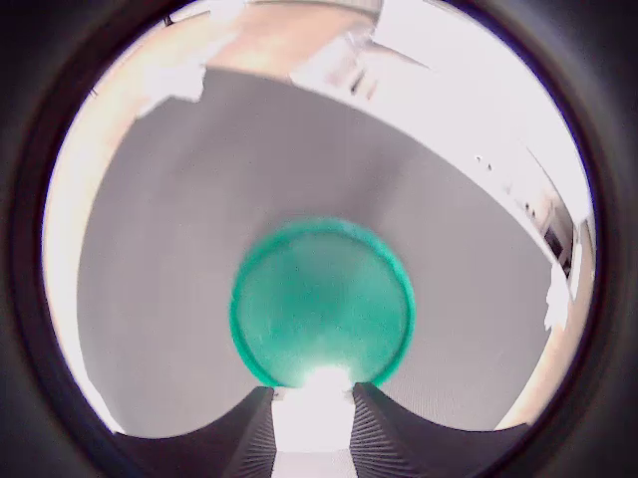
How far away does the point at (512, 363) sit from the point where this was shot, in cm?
12.3

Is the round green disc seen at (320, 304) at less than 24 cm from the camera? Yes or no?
Yes.

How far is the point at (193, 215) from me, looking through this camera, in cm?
13.0

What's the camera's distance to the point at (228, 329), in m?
0.125

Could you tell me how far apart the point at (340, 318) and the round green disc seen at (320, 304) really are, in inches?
0.4

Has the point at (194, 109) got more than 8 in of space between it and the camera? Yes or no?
No.

